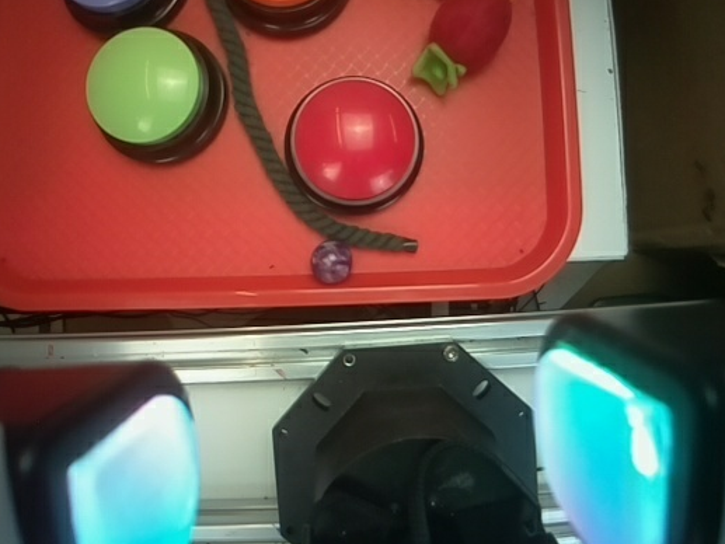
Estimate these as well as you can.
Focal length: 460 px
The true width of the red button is 3.1 inches.
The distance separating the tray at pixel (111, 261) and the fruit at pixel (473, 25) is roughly 10.5 inches.
